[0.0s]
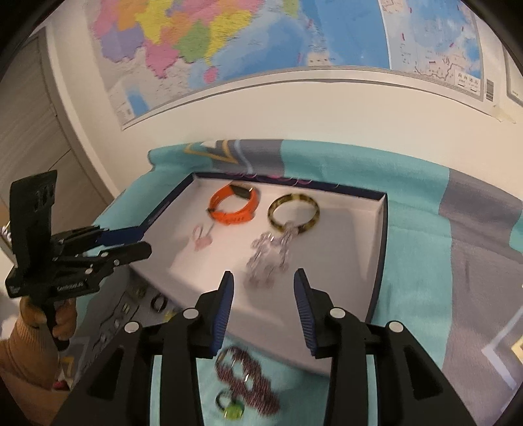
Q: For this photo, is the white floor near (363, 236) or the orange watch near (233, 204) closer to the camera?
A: white floor
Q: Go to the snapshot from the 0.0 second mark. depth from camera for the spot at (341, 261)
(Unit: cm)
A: 18.2
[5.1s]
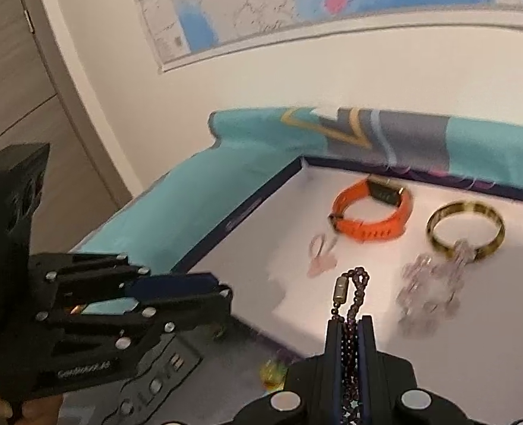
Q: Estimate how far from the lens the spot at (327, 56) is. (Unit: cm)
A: 40.3
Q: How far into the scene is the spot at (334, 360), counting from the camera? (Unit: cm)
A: 9.3
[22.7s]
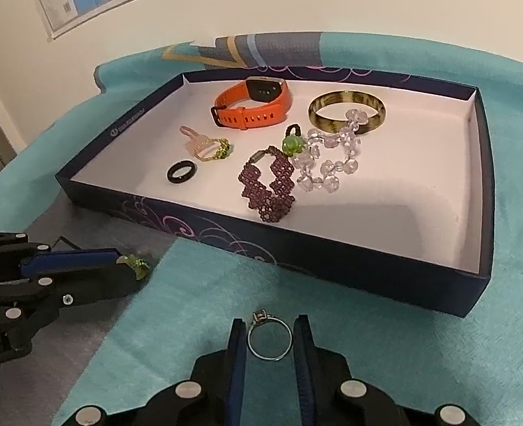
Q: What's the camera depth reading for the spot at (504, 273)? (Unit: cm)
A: 12.8
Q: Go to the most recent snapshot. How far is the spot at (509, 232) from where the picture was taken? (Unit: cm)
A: 14.3
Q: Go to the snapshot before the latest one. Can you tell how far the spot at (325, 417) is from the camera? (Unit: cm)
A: 7.2
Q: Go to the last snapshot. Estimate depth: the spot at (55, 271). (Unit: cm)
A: 13.0
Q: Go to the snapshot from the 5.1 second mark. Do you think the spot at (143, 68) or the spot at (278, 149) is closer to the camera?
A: spot at (278, 149)
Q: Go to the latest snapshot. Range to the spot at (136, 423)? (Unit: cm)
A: 6.6
